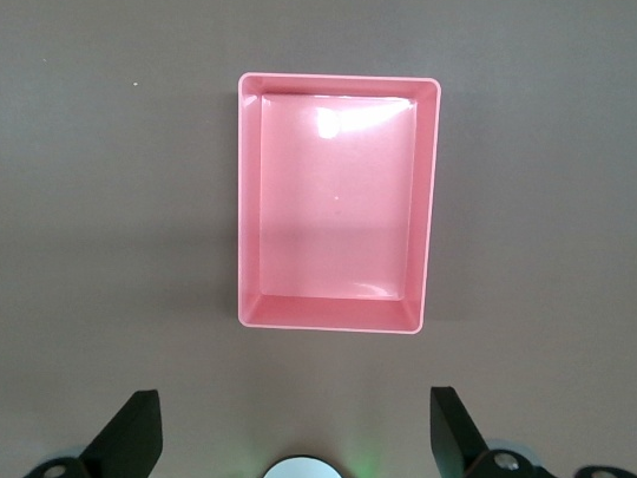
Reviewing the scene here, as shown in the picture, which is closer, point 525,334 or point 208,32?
point 208,32

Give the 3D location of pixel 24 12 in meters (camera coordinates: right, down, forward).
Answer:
(-0.410, -0.316, 0.630)

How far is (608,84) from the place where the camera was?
1.999ft

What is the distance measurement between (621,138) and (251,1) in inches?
21.46

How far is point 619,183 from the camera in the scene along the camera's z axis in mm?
636

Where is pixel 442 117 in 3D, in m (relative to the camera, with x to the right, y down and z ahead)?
(0.174, -0.170, 0.630)

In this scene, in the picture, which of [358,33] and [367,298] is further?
[367,298]

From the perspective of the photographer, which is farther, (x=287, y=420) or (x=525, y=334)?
(x=287, y=420)

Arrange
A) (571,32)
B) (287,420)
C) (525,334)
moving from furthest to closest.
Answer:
1. (287,420)
2. (525,334)
3. (571,32)

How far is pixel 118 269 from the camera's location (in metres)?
0.698

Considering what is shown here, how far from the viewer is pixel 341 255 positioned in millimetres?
678

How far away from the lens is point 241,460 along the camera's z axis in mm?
755

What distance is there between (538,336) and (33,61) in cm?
84.1

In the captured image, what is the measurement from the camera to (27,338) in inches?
28.69

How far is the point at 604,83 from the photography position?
0.609m

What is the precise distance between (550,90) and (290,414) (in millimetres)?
617

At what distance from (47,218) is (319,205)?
0.409 meters

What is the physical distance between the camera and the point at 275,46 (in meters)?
0.623

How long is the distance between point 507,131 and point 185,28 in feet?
1.541

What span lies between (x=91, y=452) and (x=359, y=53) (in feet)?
1.971

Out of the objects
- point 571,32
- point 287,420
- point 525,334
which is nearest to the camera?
point 571,32

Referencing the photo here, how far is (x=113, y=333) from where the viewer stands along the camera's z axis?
72.0cm

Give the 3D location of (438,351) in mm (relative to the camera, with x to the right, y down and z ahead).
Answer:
(184, 172, 700)
